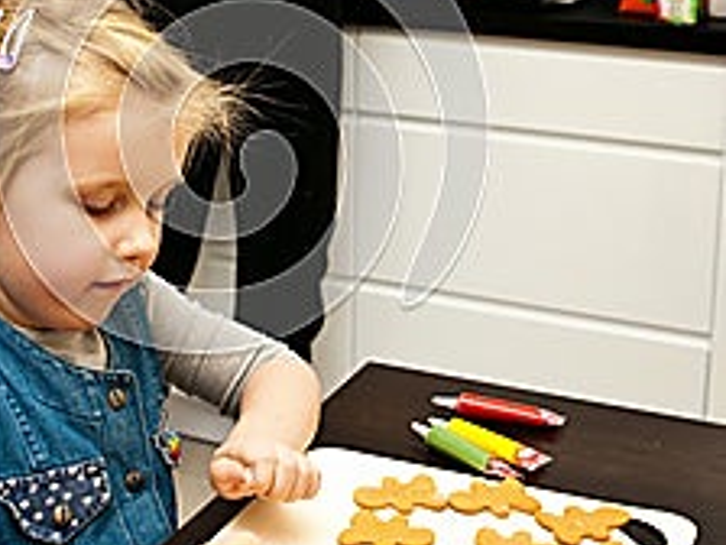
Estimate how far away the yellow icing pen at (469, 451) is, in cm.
107.0
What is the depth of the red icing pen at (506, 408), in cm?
113.5
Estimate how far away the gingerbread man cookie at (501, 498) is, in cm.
100.9
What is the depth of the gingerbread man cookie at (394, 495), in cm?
101.4
